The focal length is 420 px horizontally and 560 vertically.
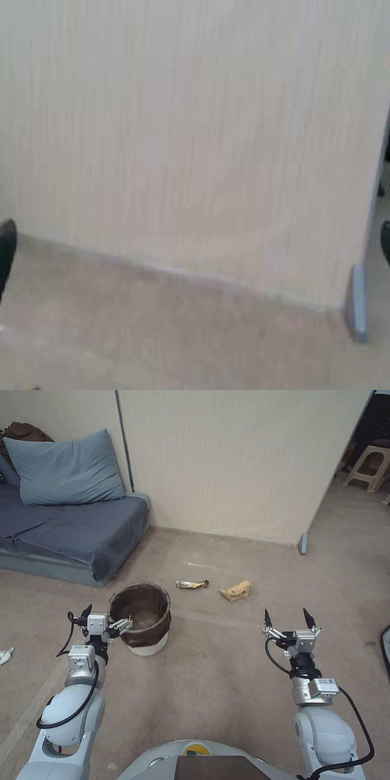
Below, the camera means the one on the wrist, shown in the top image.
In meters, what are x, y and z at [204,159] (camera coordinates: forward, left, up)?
(1.182, -0.023, 0.074)

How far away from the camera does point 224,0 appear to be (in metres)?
1.096

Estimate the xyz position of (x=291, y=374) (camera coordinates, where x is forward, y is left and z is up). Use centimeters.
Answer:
(91.6, -21.0, -29.9)

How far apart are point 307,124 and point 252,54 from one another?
0.203m

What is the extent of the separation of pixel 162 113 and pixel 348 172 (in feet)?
1.696

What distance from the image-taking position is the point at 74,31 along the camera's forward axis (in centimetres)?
114.6

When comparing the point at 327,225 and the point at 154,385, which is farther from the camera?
the point at 327,225

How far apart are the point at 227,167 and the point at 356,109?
1.151 feet

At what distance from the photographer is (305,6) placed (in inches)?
42.45

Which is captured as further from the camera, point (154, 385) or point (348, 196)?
point (348, 196)

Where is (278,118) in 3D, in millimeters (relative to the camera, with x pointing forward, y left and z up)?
(1141, -220, 152)

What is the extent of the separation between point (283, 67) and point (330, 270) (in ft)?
1.475

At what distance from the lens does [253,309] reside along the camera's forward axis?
3.721ft

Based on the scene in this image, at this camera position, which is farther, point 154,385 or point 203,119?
point 203,119

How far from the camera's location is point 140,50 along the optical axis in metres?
1.141

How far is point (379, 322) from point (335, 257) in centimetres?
19.1

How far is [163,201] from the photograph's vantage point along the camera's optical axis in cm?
121.7

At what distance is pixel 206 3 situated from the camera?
1.102 m

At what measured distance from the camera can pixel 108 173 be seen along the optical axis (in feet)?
3.990

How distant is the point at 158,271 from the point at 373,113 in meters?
0.664

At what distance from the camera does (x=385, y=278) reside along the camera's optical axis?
149.0 centimetres
